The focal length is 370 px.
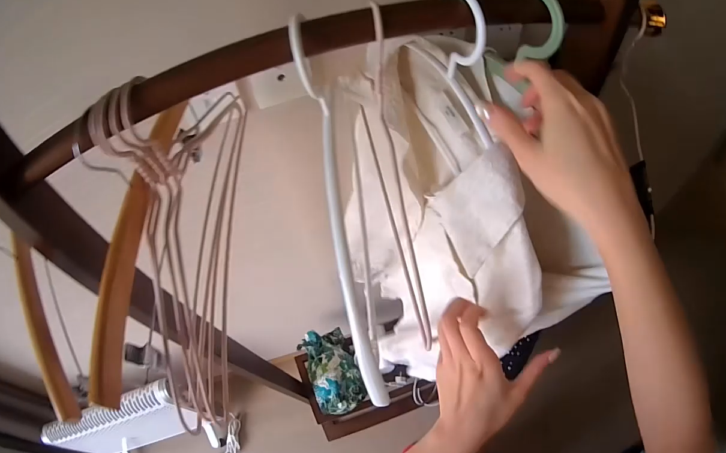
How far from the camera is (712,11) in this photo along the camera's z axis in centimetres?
130.2

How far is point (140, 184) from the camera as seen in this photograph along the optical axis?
28.2 cm

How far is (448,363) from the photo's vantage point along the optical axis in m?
0.324

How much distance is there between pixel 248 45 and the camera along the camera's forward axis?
0.217m

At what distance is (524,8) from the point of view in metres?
0.250

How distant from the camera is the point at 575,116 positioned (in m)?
0.194

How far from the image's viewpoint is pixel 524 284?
30.3 cm

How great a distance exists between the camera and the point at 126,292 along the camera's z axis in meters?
0.241
